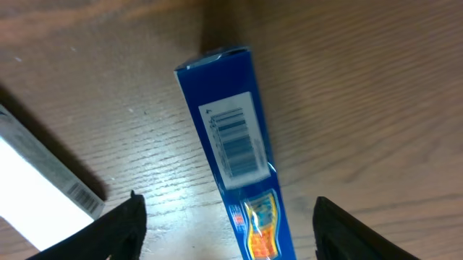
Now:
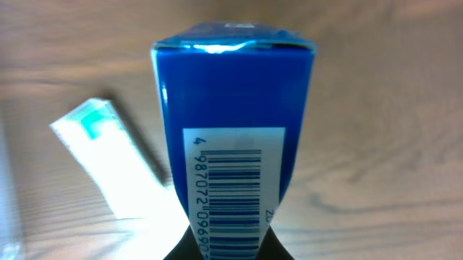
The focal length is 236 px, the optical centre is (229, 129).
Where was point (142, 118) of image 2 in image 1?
[44, 115]
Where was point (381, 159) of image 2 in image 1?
[385, 153]
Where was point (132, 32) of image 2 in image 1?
out of view
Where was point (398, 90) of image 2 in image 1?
[422, 59]
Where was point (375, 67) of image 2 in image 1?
[393, 24]
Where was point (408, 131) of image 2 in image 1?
[424, 115]
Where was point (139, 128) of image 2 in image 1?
[42, 130]
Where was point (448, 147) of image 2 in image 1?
out of view
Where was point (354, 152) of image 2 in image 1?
[352, 145]
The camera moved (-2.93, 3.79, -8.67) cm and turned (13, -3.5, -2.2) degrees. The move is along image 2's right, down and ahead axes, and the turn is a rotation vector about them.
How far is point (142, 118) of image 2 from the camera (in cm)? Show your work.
Match in image 1: (44, 115)
Lens distortion: small
With the camera's turn undone = (44, 115) rotated by (-13, 3.5, 2.2) degrees = (64, 162)
Shift in x = 64 - 142 = -78 px
Pixels from centre = 64 - 229 = -165 px
Depth = (focal length * move right - pixels from centre * move ahead) / shift = (236 * (-2.93) - (-165) * (-8.67)) / (-78) = (-691.48 - 1430.55) / (-78) = -2122.03 / (-78) = 27.2 cm
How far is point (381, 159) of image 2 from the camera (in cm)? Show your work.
Match in image 1: (385, 153)
Lens distortion: small
With the camera's turn undone = (385, 153) rotated by (-13, 3.5, 2.2) degrees = (414, 219)
Shift in y = 219 - 159 = 60 px
Pixels from centre = 219 - 129 = 90 px
Depth = (focal length * move down - pixels from centre * move ahead) / shift = (236 * 3.79 - 90 * (-8.67)) / 60 = (894.44 - (-780.3)) / 60 = 1674.74 / 60 = 27.9 cm
